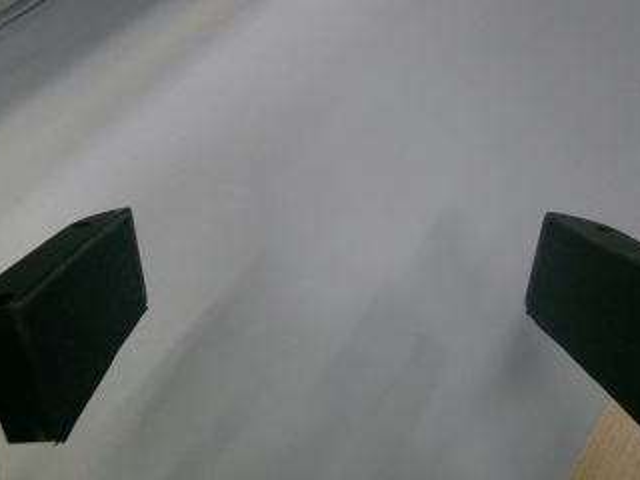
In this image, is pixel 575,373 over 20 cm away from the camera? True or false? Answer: False.
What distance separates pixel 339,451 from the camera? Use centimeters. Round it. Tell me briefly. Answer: Approximately 11 cm.
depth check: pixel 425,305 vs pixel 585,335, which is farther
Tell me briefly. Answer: Pixel 425,305.
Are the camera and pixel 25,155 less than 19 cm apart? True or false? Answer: True.
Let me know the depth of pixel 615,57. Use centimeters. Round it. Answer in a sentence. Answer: Pixel 615,57 sits about 17 cm away.
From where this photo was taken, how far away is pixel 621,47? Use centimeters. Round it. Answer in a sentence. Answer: The camera is 17 cm from pixel 621,47.
